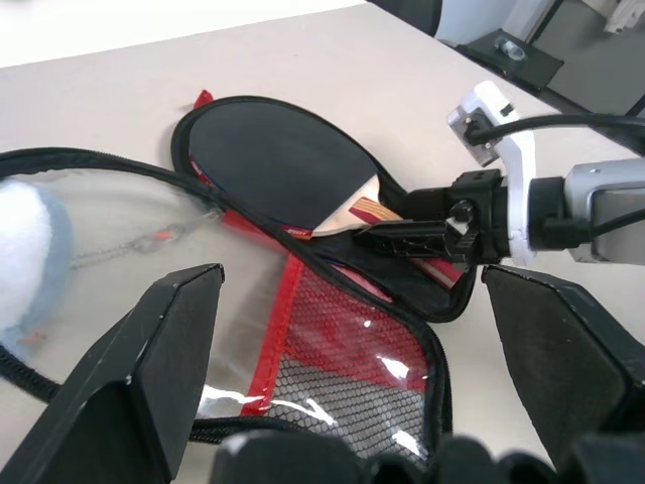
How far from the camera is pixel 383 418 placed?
0.208 meters

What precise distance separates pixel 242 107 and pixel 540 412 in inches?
12.72

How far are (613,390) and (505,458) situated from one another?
22 mm

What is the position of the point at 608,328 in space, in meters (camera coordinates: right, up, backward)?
(0.049, -0.014, -0.067)

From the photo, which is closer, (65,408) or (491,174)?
(65,408)

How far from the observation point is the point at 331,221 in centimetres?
28.6

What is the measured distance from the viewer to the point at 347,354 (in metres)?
0.225

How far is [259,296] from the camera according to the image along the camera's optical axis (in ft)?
0.784

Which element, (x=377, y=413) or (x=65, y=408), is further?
(x=377, y=413)

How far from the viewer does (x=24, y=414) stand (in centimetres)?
16.0

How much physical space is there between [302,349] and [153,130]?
0.214m

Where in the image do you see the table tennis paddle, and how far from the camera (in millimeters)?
(283, 162), 312 millimeters

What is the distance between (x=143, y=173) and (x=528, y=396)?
0.257m

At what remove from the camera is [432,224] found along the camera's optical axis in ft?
0.820

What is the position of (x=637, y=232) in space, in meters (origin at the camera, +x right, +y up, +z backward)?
(0.162, 0.006, -0.200)

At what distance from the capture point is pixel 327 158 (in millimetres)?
336

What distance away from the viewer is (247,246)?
25.9cm
